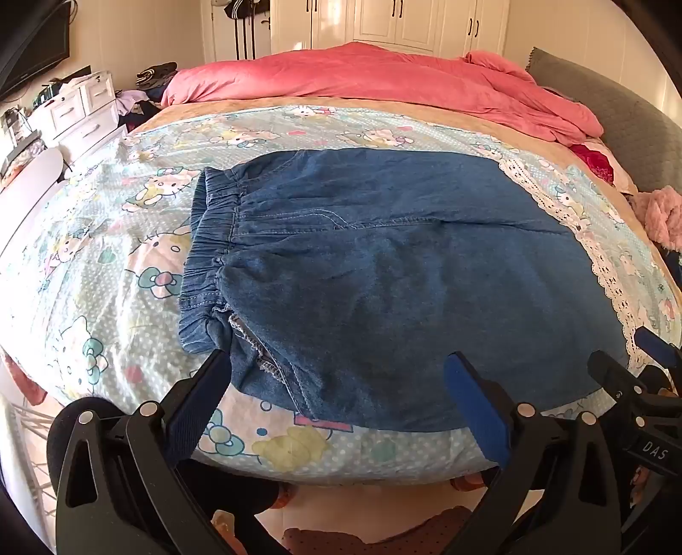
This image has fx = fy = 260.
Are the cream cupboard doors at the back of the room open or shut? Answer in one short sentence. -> The cream cupboard doors are shut.
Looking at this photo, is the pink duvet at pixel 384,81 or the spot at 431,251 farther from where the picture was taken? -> The pink duvet at pixel 384,81.
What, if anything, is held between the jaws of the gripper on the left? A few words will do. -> Nothing, its jaws are apart
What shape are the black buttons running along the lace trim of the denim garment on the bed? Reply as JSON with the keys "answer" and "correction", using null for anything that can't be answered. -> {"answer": null, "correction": "The lace trim on the denim garment is cream-coloured and has no black buttons along it."}
